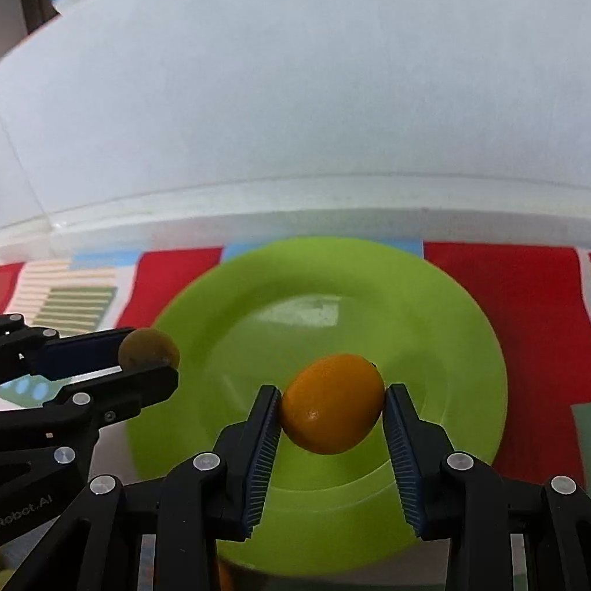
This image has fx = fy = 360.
quick one: does the brown fruit at column 148, row 347 move right or left to get to the orange fruit at column 333, row 404? -> Right
Looking at this image, is the orange fruit at column 333, row 404 too wide for a gripper whose fingers open to 8 cm? -> No
